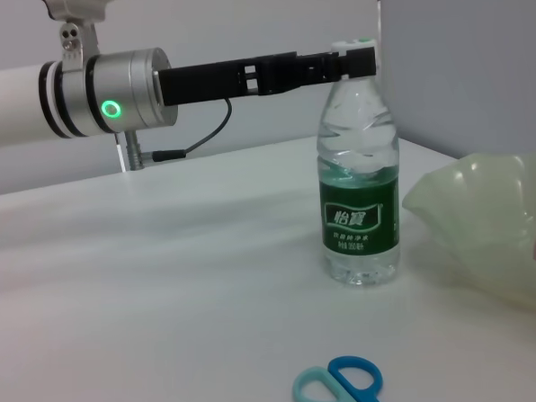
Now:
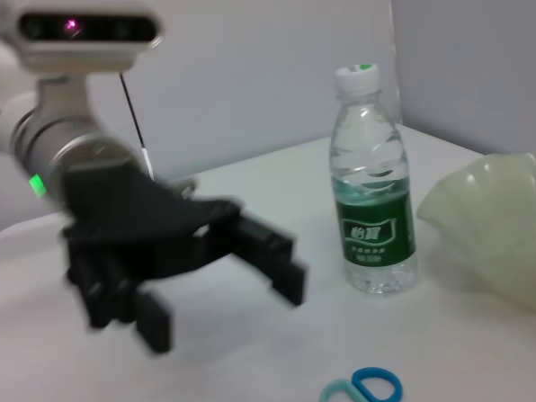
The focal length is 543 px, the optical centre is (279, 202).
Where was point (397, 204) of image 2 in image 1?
[384, 190]
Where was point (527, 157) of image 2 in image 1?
[514, 160]
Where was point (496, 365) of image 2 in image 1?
[481, 360]
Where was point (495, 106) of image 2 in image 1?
[481, 111]
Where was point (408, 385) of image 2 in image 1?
[388, 376]
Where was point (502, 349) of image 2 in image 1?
[487, 345]
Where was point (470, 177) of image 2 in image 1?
[459, 174]
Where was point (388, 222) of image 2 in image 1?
[375, 207]
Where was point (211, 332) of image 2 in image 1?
[178, 315]
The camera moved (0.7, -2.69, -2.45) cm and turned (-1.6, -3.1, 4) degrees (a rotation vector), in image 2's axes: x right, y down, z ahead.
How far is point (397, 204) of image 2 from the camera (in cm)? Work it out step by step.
Match in image 1: (384, 190)
Lens distortion: small
Without the rotation = (384, 190) rotated by (1.6, 3.1, -4) degrees = (413, 166)
Disparity in y = 166 - 204 = -38 px
Pixels from centre = 166 - 202 = -36 px
Depth = (focal length · move down - pixels from centre · move ahead) / disparity = (543 · (-2.69) - (-36) · (-2.45)) / (-38) = (-1460.67 - 88.2) / (-38) = -1548.87 / (-38) = 40.8 cm
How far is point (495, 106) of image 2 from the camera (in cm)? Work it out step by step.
Match in image 1: (481, 111)
Lens distortion: small
Without the rotation = (481, 111) rotated by (1.6, 3.1, -4) degrees = (509, 78)
Disparity in y = 78 - 106 = -28 px
Pixels from centre = 78 - 202 = -124 px
Depth = (focal length · move down - pixels from centre · move ahead) / disparity = (543 · (-2.69) - (-124) · (-2.45)) / (-28) = (-1460.67 - 303.8) / (-28) = -1764.47 / (-28) = 63.0 cm
